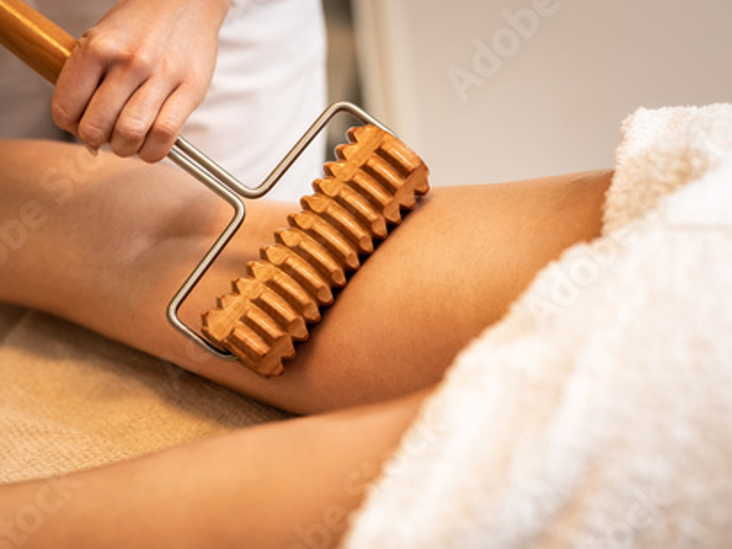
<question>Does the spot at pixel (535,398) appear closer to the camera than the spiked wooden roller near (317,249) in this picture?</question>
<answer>Yes</answer>
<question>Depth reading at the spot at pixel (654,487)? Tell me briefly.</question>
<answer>Looks like 0.582 m.</answer>
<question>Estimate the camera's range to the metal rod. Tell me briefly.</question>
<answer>Looks like 0.766 m.</answer>
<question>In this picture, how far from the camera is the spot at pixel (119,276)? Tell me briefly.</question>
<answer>0.831 m, roughly.</answer>
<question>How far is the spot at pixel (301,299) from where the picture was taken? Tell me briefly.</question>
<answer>Looks like 0.732 m.</answer>
